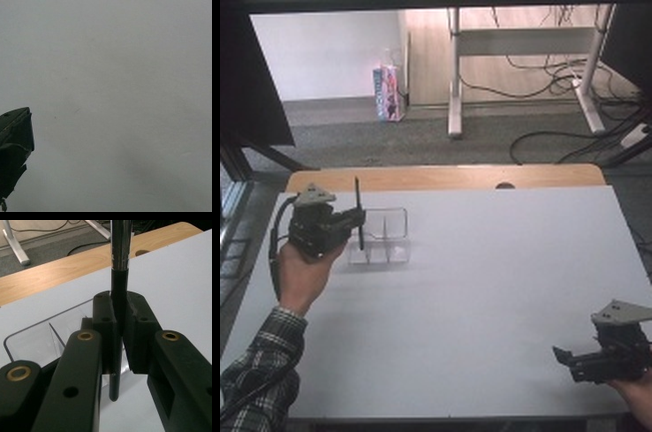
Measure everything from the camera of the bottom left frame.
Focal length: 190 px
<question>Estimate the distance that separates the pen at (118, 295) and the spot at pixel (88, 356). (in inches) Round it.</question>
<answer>Roughly 2 in in a straight line.</answer>
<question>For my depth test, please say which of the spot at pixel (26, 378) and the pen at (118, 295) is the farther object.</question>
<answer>the pen at (118, 295)</answer>
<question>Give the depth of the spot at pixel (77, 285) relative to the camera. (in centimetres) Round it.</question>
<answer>About 36 cm from the camera.</answer>
